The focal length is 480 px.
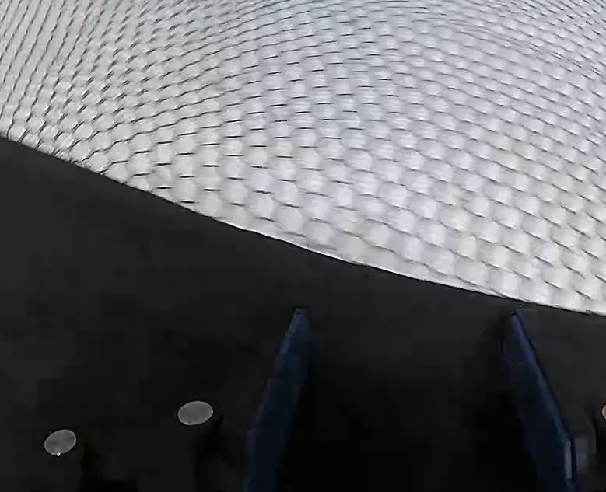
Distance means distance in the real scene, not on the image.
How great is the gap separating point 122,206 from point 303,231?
0.221ft

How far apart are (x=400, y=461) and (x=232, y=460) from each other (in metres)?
0.059

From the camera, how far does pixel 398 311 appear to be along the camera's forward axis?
0.138 meters

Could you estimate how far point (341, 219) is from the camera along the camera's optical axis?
14.9 cm

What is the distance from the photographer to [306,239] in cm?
14.9

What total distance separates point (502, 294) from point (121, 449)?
111 mm

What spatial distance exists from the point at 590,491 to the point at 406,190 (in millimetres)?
110

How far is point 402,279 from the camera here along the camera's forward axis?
0.468ft

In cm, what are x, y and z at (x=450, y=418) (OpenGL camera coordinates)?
(3.8, -4.7, -12.0)

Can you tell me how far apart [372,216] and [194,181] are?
6.1cm

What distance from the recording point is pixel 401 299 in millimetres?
140

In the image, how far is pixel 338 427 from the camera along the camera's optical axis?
0.392 feet

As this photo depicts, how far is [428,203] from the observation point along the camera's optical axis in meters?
0.149

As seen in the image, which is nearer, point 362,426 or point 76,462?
point 76,462

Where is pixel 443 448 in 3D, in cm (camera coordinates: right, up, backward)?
(3.5, -5.5, -11.6)

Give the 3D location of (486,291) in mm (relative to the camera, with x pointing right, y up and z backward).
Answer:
(54, -14, -136)

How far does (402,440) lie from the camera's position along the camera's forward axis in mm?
118

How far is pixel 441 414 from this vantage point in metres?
0.121
